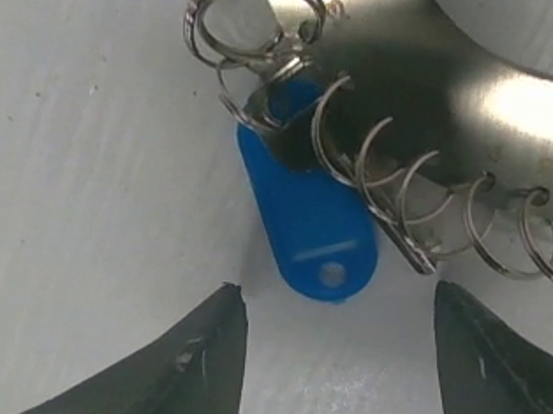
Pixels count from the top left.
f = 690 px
what is distance of the point at x=483, y=400 to the camera
No need to be exact.
Roughly 10 centimetres
what is distance of the point at x=356, y=409 to the camera
No need to be exact.
Roughly 16 centimetres
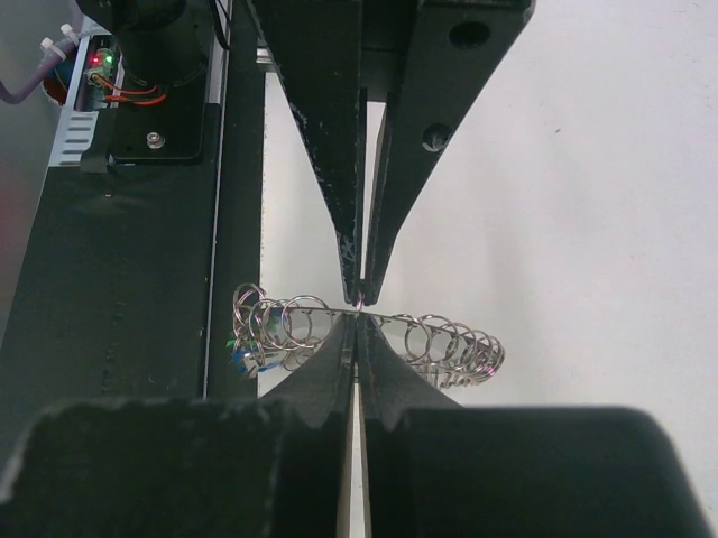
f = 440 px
what is distance of the point at x=675, y=25 to the camera
No need to be exact.
Roughly 48 centimetres
what is distance of the point at x=461, y=24 to the camera
No need to be exact.
Roughly 9 centimetres
